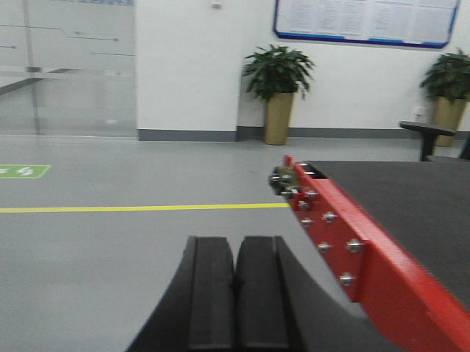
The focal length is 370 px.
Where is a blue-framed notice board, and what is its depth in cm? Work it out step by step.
Location: (363, 20)
Opposite edges: (273, 24), (453, 24)
Size in the image = 453 − 273 = 180 px
Actual size ≈ 181.4 cm
Distance from the camera = focal length × actual size ÷ size in the image = 370 × 181.4 ÷ 180 = 372.9 cm
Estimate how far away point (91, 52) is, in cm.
318.0
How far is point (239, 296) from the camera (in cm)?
9.3
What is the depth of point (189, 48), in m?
3.24
